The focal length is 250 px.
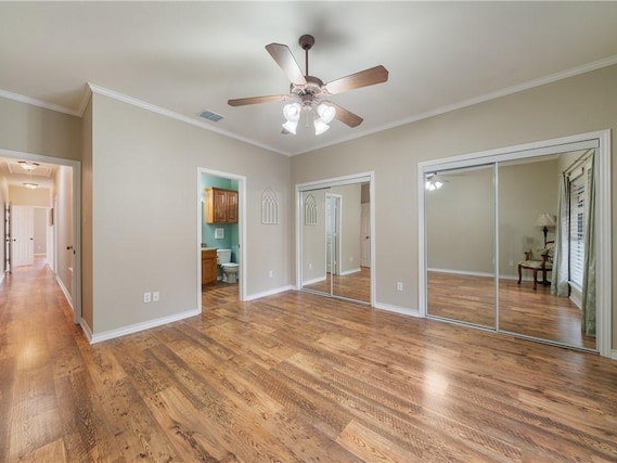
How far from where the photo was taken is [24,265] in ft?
28.4

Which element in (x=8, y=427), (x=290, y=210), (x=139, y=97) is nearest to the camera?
(x=8, y=427)

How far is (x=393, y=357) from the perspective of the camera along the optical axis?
2.54 meters

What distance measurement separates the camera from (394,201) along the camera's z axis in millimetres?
3917

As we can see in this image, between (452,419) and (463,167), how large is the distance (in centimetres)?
293

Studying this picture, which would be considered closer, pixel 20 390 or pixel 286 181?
pixel 20 390

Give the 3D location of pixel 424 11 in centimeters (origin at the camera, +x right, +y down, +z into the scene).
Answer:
(87, -165, 190)

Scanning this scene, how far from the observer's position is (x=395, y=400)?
6.22 feet

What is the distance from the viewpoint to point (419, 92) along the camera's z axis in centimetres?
303

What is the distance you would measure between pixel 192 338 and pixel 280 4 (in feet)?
10.9

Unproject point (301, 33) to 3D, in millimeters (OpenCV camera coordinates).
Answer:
(-55, -1642, 2091)

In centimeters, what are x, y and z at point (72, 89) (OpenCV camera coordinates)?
(-268, -161, 283)

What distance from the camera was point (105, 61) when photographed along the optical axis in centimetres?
240

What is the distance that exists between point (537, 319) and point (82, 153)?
244 inches

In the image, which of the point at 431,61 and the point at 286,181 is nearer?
the point at 431,61

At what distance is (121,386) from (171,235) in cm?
194

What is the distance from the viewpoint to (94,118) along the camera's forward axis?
2842 millimetres

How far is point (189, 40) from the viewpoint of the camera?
217cm

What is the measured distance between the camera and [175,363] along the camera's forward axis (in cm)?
241

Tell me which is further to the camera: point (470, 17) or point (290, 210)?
point (290, 210)

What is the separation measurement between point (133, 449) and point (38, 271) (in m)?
9.25

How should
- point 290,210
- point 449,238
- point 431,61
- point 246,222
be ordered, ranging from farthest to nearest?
point 290,210
point 246,222
point 449,238
point 431,61

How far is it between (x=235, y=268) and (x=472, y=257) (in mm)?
4730
